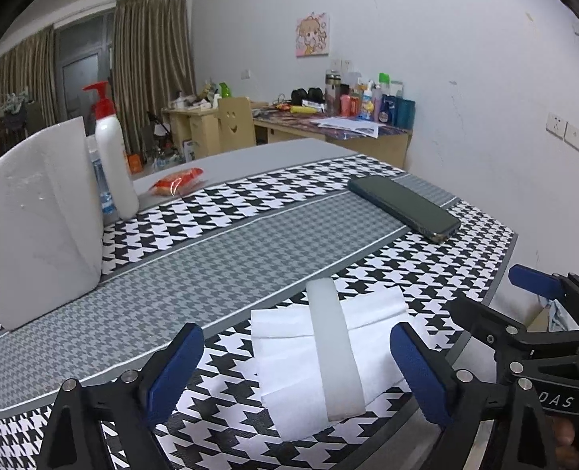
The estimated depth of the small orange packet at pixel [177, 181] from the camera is 33 cm.
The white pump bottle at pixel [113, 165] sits 24 cm from the camera.
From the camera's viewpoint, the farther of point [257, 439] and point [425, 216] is point [425, 216].
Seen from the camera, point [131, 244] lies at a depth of 24 cm.
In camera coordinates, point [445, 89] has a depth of 75 cm.
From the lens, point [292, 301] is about 18 cm away.
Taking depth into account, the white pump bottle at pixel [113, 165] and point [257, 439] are 32 cm apart.
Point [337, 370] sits 13 cm from the camera.
